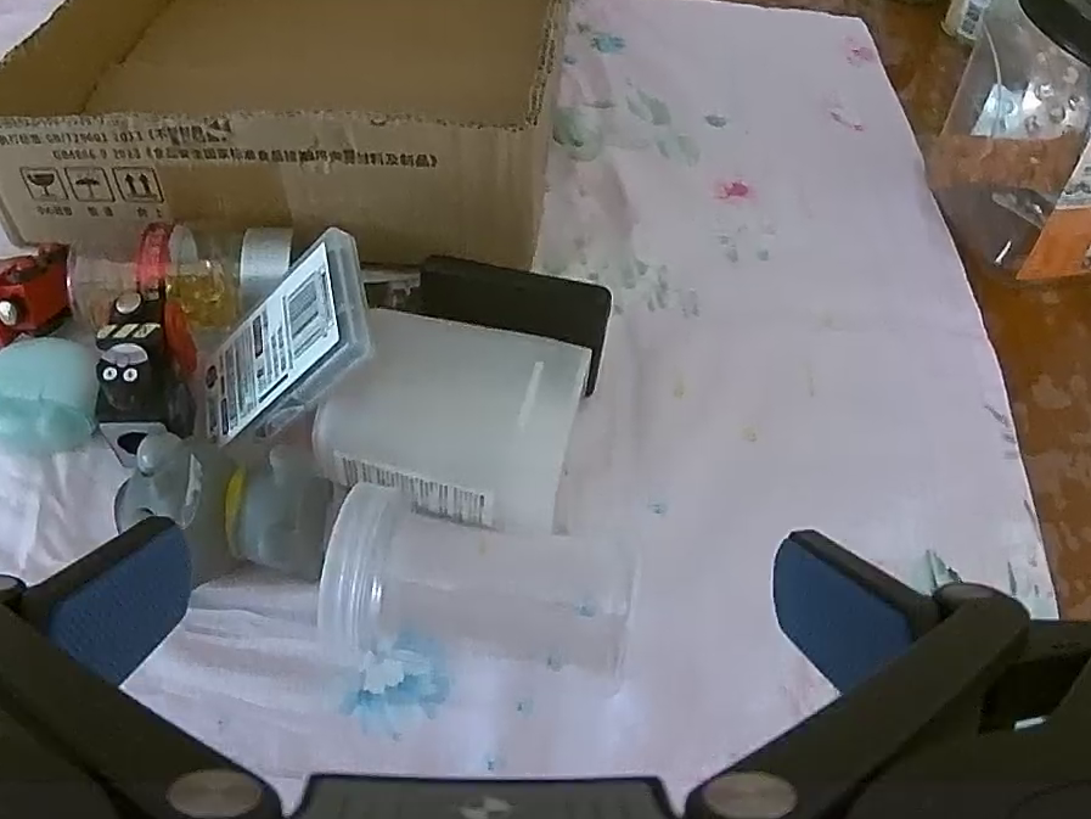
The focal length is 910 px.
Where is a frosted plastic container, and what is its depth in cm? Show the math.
Location: (457, 413)
Edge pixels: (331, 393), (567, 444)
Span in the image = √((567 − 331)² + (444 − 393)²) = 241 px
Real span ≈ 7.9 cm
Distance = focal length × real span ÷ span in the image = 910 × 7.9 ÷ 241 = 29.8 cm
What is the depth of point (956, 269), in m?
0.391
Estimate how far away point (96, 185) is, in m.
0.352
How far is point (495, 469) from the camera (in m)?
0.285
